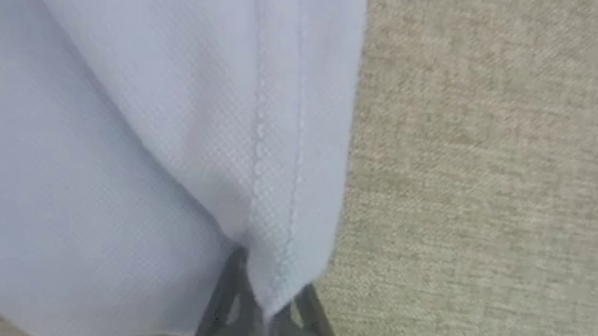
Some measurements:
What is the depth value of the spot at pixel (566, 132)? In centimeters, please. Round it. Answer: Approx. 11 centimeters
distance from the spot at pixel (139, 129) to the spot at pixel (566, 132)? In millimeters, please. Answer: Approx. 86 millimeters
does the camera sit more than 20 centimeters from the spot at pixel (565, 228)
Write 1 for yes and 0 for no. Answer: 0
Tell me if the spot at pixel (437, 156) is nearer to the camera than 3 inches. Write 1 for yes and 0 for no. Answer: 0
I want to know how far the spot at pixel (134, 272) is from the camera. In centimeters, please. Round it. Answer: Approx. 9 centimeters
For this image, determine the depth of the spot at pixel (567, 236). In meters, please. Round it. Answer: Approx. 0.11 meters
